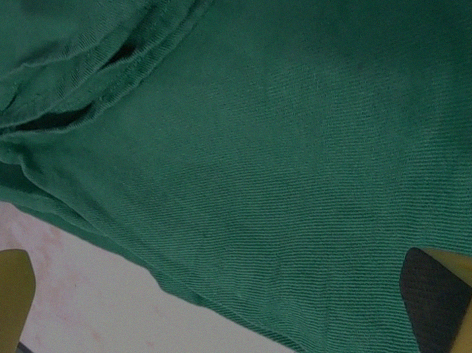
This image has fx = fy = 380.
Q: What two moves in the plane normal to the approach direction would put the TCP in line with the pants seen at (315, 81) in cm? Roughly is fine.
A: right 4 cm, then up 2 cm
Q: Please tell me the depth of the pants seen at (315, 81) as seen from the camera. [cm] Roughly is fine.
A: 15 cm
